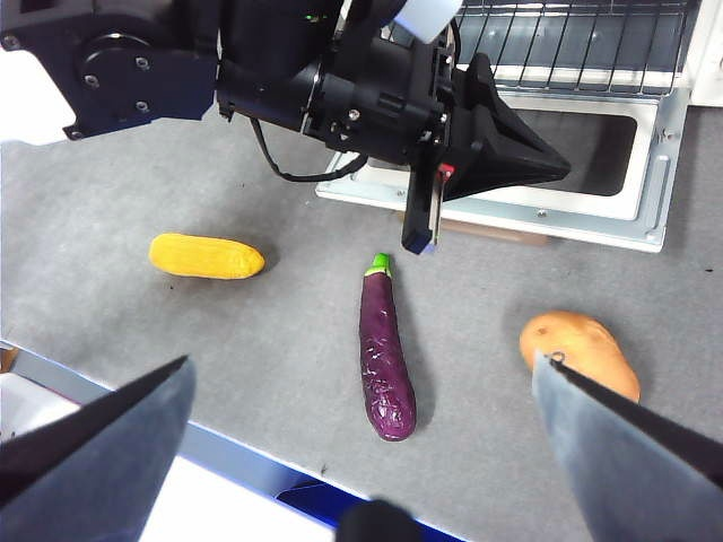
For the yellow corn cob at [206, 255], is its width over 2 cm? yes
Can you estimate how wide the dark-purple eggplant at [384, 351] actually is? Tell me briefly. About 3.4 cm across.
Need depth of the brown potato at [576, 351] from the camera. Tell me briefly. It's 35.4 cm away.
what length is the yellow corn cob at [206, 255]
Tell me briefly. 12.7 cm end to end.
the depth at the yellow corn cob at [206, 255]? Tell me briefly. Maybe 50.7 cm.
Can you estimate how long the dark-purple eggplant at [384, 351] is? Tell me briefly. Probably 15.6 cm.
